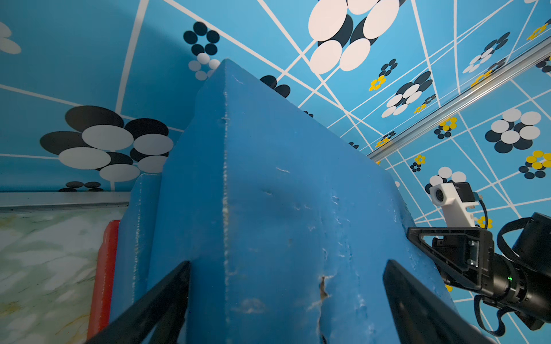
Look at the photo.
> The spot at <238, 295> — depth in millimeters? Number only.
76
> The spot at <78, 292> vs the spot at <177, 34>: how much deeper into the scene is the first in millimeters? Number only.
61
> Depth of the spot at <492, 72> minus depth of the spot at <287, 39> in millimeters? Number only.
207
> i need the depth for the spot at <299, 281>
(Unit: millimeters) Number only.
100
